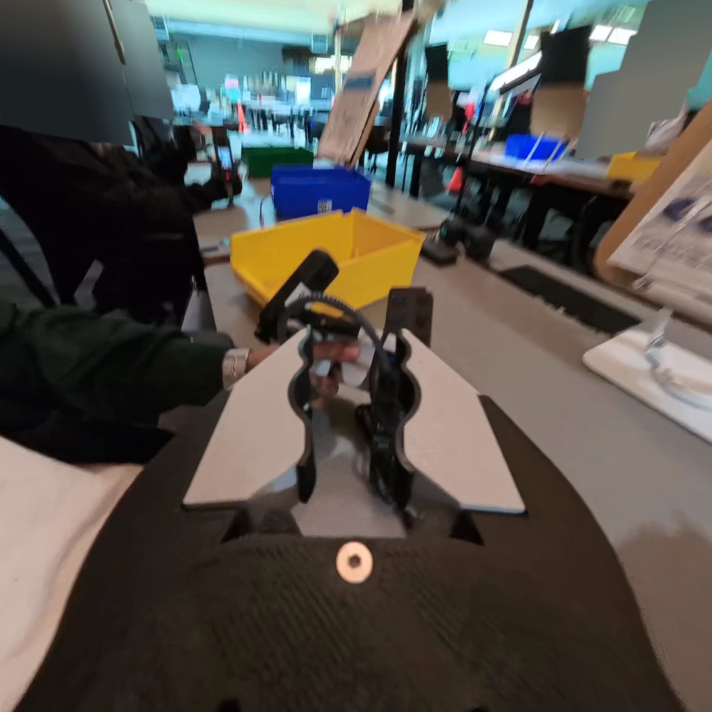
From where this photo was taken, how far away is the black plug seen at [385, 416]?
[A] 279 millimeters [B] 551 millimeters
A
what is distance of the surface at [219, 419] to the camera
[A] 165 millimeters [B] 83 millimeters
B
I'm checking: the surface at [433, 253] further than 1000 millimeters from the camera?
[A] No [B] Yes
A
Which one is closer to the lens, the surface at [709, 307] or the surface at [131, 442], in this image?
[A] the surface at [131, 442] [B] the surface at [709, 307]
B
